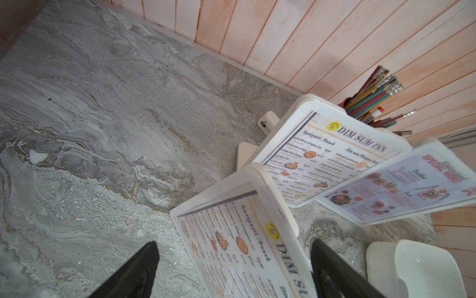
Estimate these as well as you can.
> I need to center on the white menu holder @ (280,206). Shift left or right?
right
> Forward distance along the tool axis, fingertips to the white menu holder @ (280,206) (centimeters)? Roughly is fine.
2
